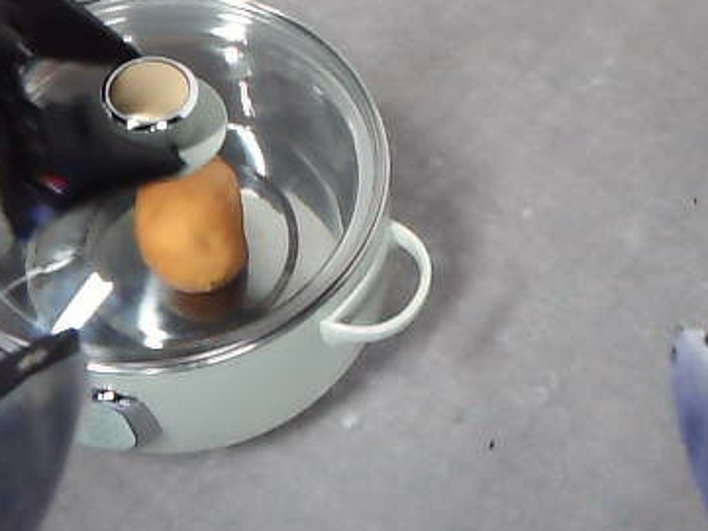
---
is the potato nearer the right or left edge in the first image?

Left.

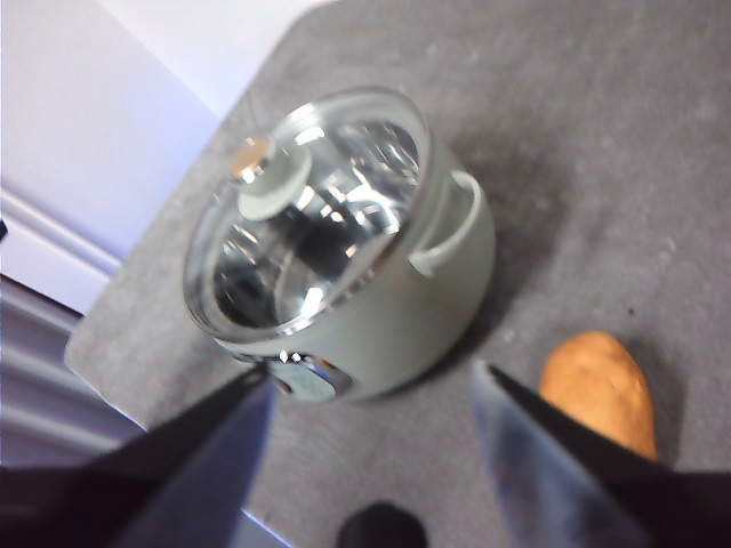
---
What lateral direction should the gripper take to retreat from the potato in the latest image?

Left.

